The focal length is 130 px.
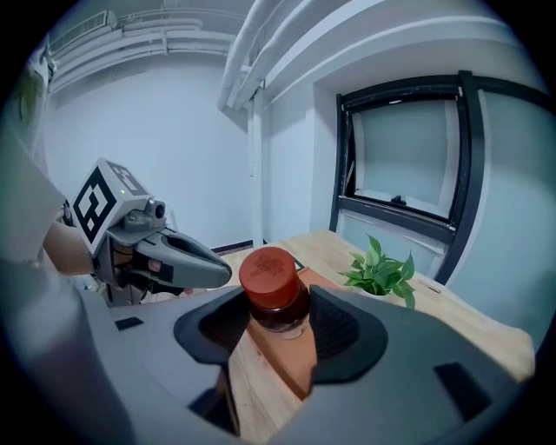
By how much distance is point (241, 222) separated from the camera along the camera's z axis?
1.93 metres

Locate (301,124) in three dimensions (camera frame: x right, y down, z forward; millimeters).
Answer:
(179, -762, 887)

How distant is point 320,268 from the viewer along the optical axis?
513 mm

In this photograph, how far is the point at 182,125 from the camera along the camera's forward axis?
1.16 metres

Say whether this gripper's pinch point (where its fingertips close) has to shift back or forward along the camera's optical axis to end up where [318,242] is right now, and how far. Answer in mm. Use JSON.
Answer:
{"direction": "forward", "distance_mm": 605}

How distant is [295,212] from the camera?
3.825ft

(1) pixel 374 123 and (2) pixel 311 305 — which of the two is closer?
(2) pixel 311 305

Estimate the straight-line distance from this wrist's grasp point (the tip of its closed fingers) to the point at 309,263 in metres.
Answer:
0.48

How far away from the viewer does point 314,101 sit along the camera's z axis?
71.6 centimetres

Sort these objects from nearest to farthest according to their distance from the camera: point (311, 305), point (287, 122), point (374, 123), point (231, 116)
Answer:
point (311, 305) → point (374, 123) → point (287, 122) → point (231, 116)

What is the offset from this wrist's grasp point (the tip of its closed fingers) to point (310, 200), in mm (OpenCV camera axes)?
(243, -213, 858)

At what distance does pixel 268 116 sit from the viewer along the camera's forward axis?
130.5 cm

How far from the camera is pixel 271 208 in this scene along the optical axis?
5.378 ft

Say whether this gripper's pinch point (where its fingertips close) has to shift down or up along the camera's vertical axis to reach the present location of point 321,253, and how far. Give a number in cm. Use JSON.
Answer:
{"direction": "down", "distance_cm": 10.2}

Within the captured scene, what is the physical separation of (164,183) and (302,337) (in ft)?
6.31

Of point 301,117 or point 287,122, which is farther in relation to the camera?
point 287,122

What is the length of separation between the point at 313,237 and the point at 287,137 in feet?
3.10

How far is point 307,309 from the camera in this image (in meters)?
0.09

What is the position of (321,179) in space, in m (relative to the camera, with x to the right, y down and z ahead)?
(0.326, -0.322, 0.950)

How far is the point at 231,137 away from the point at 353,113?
1.43 meters

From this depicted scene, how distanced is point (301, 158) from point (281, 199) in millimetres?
515

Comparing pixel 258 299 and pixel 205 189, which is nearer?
pixel 258 299

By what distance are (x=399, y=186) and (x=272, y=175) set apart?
124.6 centimetres

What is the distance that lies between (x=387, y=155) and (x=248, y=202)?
1.71 meters

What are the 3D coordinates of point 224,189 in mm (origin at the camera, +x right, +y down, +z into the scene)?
(-737, -441, 1670)

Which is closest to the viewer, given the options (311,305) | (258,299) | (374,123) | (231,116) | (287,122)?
(258,299)

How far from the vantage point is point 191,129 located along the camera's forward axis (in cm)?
123.6
